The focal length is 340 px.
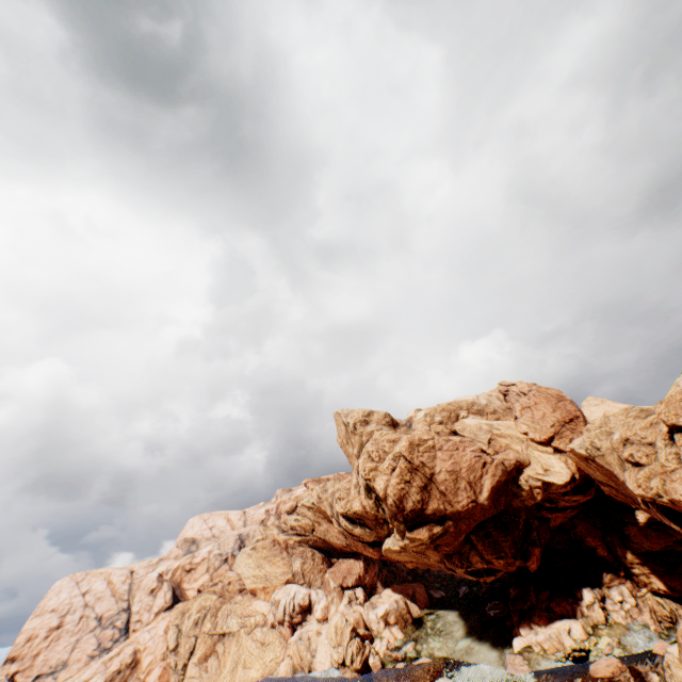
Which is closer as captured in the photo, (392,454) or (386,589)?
(392,454)

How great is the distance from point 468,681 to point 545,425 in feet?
128

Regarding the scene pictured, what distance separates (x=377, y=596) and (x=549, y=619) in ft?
114

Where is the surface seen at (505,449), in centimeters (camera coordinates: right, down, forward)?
(2758, 1812, 5712)

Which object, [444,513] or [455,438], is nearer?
[444,513]

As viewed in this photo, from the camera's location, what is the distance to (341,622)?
63719 mm

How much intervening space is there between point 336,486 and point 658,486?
195 feet

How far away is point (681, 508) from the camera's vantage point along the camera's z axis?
3123 centimetres

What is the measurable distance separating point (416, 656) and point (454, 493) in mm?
35334

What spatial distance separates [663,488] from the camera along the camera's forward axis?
1266 inches

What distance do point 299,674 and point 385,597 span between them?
70.2ft

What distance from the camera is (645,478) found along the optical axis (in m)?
33.6

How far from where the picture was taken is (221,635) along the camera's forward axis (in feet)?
254

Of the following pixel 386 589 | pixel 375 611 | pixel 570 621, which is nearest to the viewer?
pixel 570 621

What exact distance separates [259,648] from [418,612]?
115ft

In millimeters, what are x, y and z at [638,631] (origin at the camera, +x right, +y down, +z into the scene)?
(42853, 41780, 49062)

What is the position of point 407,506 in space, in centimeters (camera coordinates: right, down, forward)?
(1000, 2487, 5119)

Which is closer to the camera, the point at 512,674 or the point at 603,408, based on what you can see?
the point at 512,674

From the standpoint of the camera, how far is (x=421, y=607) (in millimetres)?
74938

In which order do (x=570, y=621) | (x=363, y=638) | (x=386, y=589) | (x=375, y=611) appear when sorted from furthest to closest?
(x=386, y=589) > (x=375, y=611) > (x=363, y=638) > (x=570, y=621)

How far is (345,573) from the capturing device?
252 ft

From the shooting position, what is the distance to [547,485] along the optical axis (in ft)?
174

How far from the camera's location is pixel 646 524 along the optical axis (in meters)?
55.5
